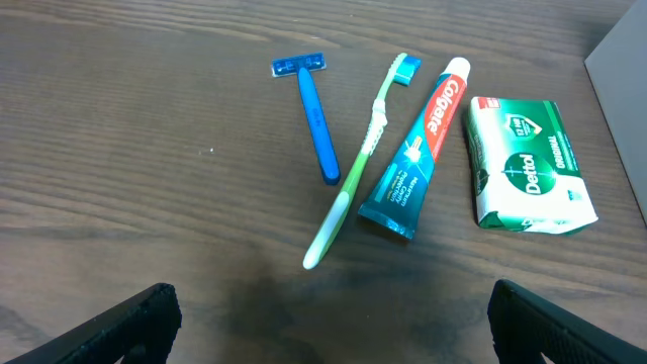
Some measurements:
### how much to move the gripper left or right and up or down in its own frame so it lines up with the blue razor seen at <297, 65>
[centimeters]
Shift 2.1 centimeters to the left and 4.2 centimeters up.

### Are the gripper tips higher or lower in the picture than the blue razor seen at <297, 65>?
In the picture, the gripper tips appear lower than the blue razor seen at <297, 65>.

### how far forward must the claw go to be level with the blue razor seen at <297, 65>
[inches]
7.8 inches forward.

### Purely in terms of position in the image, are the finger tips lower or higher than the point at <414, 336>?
In the image, the finger tips appear higher than the point at <414, 336>.

